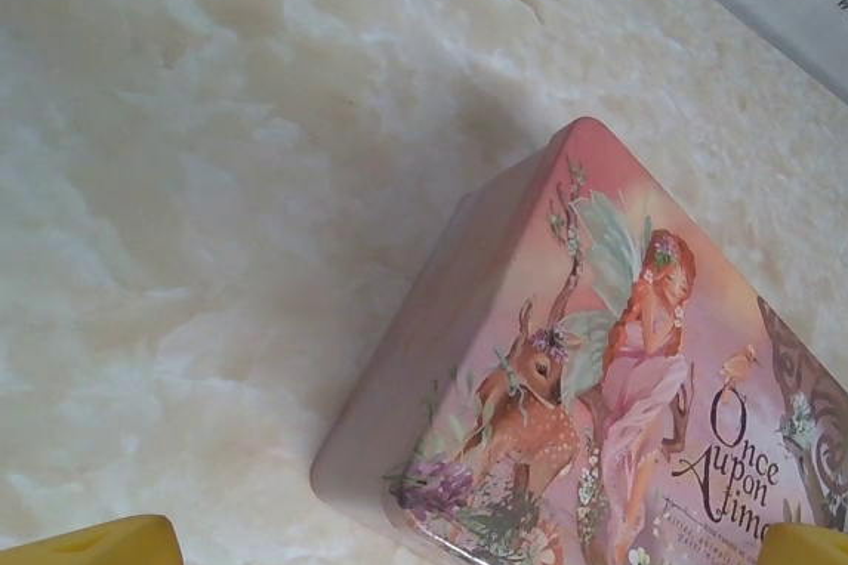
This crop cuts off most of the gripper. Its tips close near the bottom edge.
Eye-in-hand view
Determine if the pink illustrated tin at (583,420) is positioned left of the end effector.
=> No.
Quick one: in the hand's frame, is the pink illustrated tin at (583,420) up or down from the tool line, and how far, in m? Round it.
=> It's 0.05 metres down in the gripper's frame.
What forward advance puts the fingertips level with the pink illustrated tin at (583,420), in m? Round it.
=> 0.11 metres ahead.
